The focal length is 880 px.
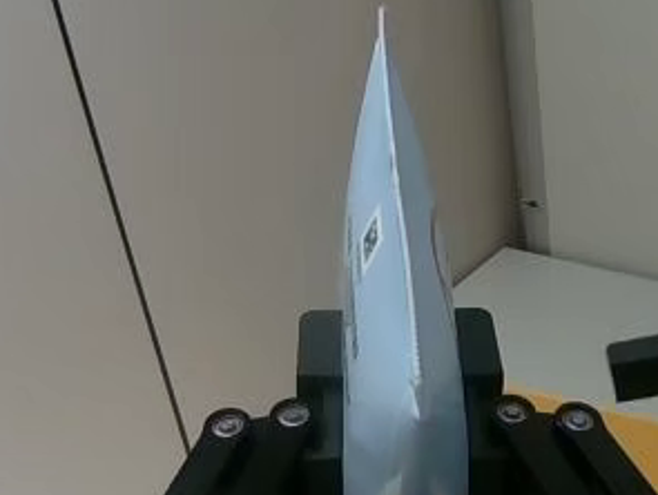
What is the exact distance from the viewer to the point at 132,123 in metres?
0.538

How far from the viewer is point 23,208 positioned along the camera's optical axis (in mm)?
504

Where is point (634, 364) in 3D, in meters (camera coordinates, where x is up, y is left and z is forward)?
(-0.032, -0.083, 0.236)

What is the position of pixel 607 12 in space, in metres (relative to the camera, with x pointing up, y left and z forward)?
(0.200, -0.237, 0.733)

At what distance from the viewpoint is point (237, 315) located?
2.184ft

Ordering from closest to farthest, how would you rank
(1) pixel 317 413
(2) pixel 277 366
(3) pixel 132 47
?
(1) pixel 317 413 < (3) pixel 132 47 < (2) pixel 277 366

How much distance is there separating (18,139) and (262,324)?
26.4cm

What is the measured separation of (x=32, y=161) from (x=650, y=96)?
0.513 m

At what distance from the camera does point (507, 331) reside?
2.541ft

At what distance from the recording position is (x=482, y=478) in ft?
0.489

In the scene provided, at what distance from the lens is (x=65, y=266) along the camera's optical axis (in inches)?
21.20

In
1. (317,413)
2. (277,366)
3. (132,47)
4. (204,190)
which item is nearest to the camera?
(317,413)

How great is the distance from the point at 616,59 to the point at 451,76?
143 mm

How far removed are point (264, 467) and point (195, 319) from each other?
49.6cm

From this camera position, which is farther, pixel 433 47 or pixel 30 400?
pixel 433 47

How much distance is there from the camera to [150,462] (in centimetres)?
62.7

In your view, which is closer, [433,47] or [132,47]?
[132,47]

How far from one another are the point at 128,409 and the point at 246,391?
111mm

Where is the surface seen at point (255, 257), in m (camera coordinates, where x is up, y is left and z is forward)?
(-0.007, 0.054, 0.658)

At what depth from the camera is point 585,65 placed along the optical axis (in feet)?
2.535

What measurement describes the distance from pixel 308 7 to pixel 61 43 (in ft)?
0.651

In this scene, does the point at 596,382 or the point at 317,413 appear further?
the point at 596,382

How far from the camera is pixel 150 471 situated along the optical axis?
0.628 metres
